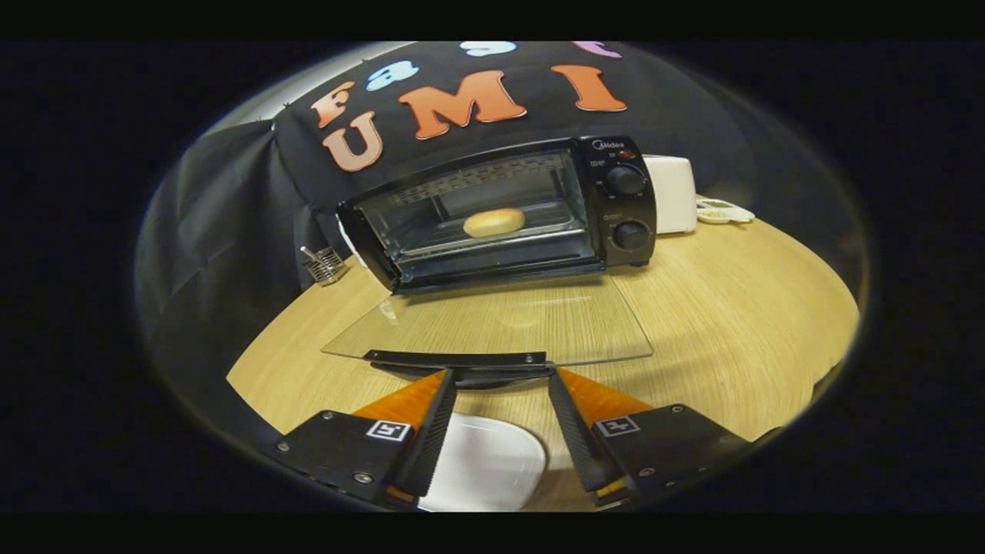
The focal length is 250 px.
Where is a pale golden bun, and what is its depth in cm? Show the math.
Pixel: (493, 222)
Opposite edges: (463, 229), (524, 217)
Span in pixels = √((524 - 463)² + (229 - 217)²) = 62 px
Actual span ≈ 7.8 cm
Depth = focal length · actual span / span in pixels = 250 · 7.8 / 62 = 31.5 cm
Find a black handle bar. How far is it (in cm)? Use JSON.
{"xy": [455, 358], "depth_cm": 17.9}
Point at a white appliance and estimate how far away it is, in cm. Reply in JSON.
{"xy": [673, 191], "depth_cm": 29.1}
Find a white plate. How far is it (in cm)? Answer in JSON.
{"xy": [485, 465], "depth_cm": 12.2}
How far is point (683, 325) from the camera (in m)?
0.187
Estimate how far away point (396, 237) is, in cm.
35.2
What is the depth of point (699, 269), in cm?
24.8
